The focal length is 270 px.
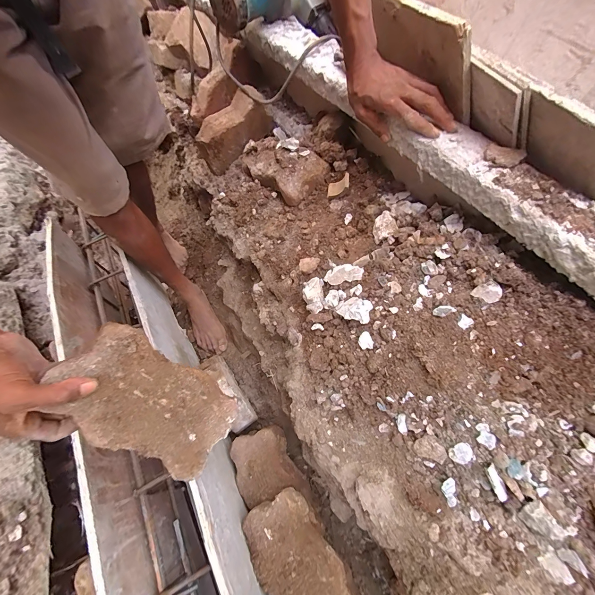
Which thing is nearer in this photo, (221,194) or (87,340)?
(87,340)

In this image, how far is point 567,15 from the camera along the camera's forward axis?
0.47 metres

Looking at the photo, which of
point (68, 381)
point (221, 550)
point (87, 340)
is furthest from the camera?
point (87, 340)

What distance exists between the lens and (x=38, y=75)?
37.3cm

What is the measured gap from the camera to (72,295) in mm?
621

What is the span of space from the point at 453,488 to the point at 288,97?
3.003 feet

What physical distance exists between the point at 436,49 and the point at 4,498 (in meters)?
0.93

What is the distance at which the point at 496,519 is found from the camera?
1.083 feet

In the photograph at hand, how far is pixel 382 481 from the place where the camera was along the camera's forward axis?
0.39m

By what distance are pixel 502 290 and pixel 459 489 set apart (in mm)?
264

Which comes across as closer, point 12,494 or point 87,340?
point 12,494

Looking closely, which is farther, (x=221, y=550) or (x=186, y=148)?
(x=186, y=148)

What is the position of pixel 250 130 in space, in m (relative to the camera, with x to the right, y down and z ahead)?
(-0.118, -0.421, 0.686)

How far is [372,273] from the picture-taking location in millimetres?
491

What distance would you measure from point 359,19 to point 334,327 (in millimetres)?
455

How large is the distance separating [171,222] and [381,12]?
2.884 ft

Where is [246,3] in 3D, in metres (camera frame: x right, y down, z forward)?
(-0.104, -0.595, 0.552)

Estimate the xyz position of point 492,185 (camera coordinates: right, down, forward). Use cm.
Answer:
(25.3, -14.5, 35.3)

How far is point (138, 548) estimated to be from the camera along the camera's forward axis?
0.43m

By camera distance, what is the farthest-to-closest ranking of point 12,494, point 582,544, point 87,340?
point 87,340
point 12,494
point 582,544

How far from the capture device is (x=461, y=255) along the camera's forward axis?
403mm

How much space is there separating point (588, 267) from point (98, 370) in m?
0.54

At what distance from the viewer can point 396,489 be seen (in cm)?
38.0
